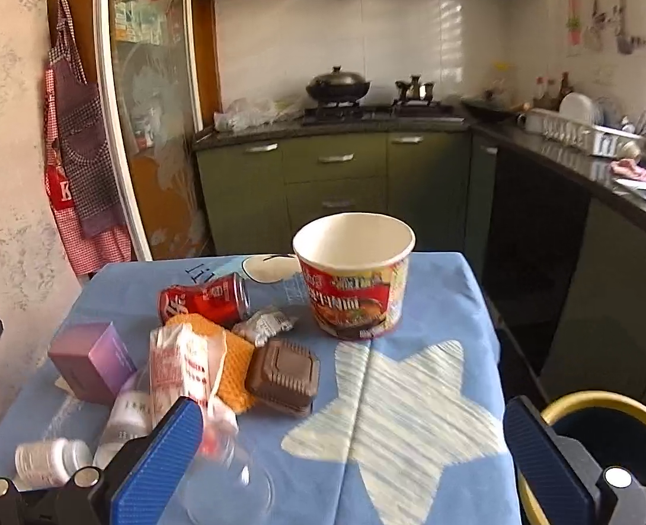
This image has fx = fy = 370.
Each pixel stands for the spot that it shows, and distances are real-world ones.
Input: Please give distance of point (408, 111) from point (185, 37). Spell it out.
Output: one hundred seventeen centimetres
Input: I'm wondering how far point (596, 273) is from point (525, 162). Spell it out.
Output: forty-nine centimetres
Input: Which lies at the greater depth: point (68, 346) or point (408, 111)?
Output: point (408, 111)
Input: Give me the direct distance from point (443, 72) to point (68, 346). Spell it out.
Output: two hundred seventeen centimetres
